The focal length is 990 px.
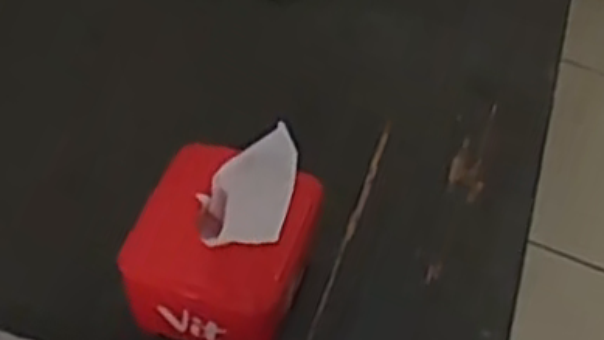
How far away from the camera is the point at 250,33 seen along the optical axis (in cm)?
105.7

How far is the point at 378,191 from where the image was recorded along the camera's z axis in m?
0.836

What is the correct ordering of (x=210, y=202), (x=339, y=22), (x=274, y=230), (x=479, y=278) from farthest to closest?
(x=339, y=22)
(x=479, y=278)
(x=210, y=202)
(x=274, y=230)

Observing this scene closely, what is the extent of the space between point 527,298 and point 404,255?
0.907 m

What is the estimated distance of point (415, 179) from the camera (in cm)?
86.7

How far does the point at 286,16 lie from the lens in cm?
104.1

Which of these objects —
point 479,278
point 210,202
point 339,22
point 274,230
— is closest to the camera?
point 274,230

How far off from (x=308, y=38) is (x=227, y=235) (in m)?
0.434

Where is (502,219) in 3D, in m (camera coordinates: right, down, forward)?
(0.177, 0.044, 0.872)

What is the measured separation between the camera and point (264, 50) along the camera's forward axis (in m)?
1.066

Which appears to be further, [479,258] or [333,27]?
[333,27]

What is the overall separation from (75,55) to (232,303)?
0.493 meters

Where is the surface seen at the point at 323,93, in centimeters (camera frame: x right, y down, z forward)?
(2.4, -8.3, 108.2)

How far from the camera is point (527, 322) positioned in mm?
1651

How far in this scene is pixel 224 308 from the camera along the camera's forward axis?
681 mm

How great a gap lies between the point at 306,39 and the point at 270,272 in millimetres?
416

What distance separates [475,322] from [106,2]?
54.6 cm

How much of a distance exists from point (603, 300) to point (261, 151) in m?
1.114

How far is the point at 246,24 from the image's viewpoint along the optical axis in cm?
105.3

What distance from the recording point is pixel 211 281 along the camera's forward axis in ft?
2.207

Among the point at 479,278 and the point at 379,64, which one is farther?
the point at 379,64

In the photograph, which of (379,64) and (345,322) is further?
(379,64)

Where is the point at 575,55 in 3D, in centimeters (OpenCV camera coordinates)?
(55.7, -23.4, 200.0)
